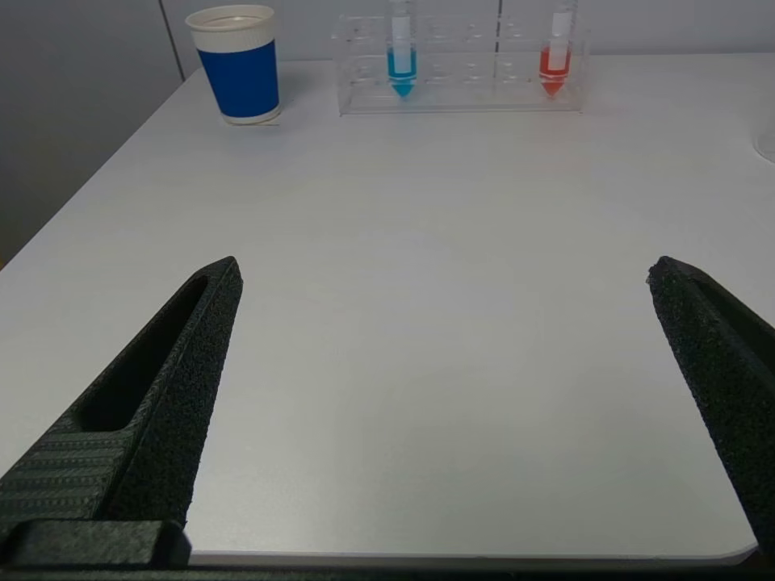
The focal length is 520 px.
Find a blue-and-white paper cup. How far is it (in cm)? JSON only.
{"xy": [232, 29], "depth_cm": 44.4}
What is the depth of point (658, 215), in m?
0.368
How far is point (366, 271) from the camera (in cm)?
33.2
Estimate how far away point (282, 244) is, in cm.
35.6
